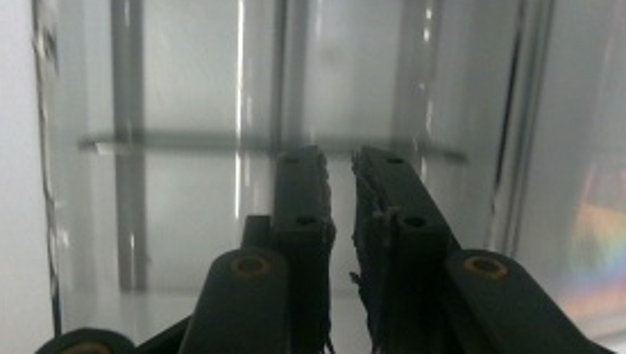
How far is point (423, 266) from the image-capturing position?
7.4 cm

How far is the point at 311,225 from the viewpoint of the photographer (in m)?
0.079

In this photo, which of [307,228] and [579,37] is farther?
[579,37]

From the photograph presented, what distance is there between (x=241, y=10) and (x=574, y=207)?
14.3cm

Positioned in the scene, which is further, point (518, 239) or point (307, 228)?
point (518, 239)

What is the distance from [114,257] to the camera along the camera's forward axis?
17.7 cm

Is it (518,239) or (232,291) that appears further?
(518,239)

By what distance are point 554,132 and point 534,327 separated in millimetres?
142

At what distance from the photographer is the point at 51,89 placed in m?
0.160

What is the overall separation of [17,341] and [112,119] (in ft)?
0.313

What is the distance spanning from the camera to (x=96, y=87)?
0.527 feet

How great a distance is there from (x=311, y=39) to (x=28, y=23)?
0.093m

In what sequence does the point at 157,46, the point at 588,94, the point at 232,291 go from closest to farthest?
1. the point at 232,291
2. the point at 157,46
3. the point at 588,94

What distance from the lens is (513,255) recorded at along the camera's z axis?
193 mm

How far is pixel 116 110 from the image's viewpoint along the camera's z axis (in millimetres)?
163

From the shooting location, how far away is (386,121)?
174 millimetres

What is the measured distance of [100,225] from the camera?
17.3 cm

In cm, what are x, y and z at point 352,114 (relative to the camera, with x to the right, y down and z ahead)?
(1.4, -2.2, 17.2)

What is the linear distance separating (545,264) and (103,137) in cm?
17.1

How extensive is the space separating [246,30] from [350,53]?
0.036 metres

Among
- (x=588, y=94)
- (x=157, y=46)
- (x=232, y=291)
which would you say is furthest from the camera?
(x=588, y=94)

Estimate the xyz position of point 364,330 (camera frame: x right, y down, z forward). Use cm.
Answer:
(2.0, 6.0, 19.5)

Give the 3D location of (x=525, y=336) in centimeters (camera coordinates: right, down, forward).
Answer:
(2.4, 1.8, 5.8)
